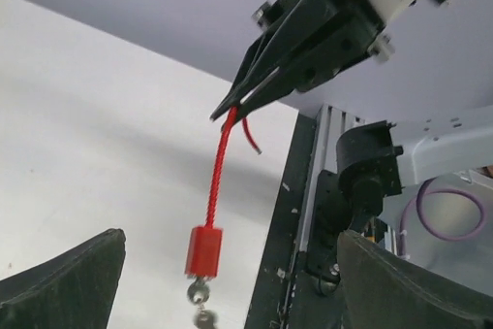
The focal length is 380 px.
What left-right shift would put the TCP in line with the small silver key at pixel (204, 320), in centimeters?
My estimate is 3.0 cm to the left.
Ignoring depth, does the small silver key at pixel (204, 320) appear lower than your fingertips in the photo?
Yes.
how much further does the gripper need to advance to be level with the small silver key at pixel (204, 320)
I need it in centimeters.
I'd say 6.0 cm.
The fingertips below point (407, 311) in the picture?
No.
